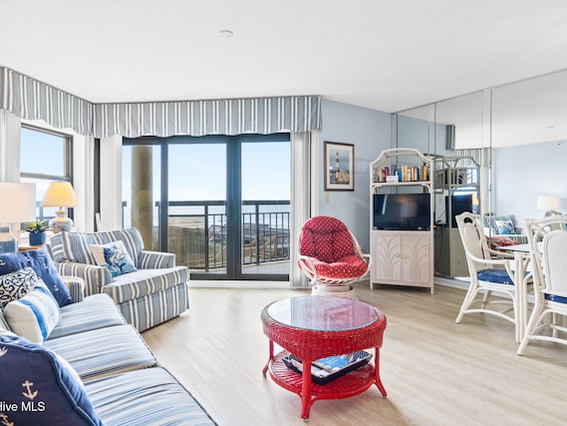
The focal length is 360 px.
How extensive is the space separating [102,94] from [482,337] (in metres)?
4.75

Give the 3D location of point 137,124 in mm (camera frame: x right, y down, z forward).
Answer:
(-1931, -1167, 4718)

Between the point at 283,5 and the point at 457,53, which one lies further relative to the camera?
the point at 457,53

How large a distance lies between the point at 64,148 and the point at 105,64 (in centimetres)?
181

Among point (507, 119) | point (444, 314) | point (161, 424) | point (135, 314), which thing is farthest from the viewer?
point (507, 119)

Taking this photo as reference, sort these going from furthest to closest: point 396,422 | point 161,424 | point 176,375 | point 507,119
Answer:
point 507,119
point 176,375
point 396,422
point 161,424

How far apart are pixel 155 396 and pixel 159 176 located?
13.3 ft

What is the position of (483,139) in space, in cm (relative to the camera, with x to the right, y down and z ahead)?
(245, -90, 452)

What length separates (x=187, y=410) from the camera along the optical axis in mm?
1211

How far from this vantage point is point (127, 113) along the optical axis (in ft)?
15.5

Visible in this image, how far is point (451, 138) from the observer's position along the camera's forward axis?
485 cm

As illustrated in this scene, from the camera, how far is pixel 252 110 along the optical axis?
4.60 meters

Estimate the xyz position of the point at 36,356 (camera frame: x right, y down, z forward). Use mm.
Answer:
(-540, 313, 776)

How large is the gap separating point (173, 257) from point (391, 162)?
348 cm

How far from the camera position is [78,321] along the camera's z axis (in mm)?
2055

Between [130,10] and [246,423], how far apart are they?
2.71m

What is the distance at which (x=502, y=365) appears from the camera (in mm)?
2491

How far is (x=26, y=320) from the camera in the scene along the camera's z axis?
66.6 inches

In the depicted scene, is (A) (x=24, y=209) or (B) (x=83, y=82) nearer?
(A) (x=24, y=209)

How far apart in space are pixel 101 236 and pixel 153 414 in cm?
280

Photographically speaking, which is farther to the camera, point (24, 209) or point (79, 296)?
point (24, 209)

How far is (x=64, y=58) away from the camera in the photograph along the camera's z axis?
3.29 meters

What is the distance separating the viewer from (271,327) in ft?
6.69
